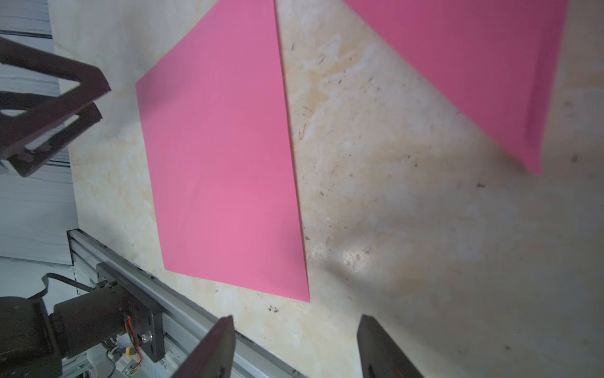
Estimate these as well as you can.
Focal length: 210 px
claw tip to the pink paper at pixel <210, 95> distance ... 149 mm.
